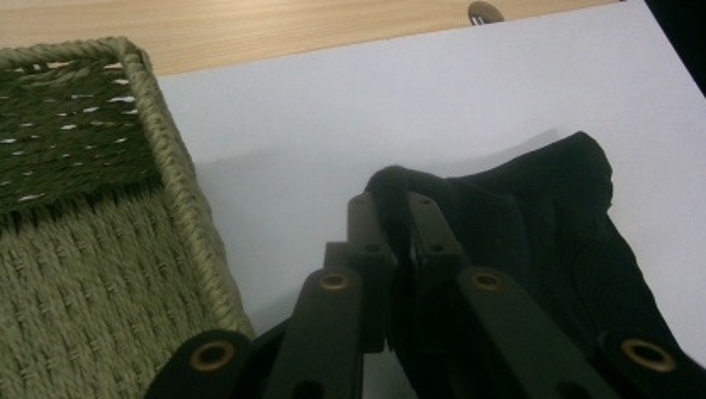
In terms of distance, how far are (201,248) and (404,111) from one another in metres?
0.228

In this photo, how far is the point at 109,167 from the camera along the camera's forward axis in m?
0.191

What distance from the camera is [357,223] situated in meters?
0.097

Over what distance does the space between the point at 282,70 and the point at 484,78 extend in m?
0.188

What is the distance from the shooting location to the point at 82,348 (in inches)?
7.33

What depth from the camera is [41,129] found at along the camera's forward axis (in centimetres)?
14.6

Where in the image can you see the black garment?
(503,218)

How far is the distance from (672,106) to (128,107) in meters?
0.543

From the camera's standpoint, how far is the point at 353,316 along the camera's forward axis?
6.3cm

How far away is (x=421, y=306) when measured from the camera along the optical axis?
0.081m

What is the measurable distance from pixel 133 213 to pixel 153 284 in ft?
0.143

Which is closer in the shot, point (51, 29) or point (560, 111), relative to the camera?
point (51, 29)

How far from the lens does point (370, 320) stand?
82mm

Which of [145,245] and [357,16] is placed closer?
[145,245]

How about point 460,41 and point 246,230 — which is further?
point 460,41

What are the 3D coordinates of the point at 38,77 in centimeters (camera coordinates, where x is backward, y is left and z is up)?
(-12.1, 10.4, 4.0)

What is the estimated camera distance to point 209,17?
0.968ft

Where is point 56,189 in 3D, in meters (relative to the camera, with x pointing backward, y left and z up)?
(-0.192, 0.155, 0.005)
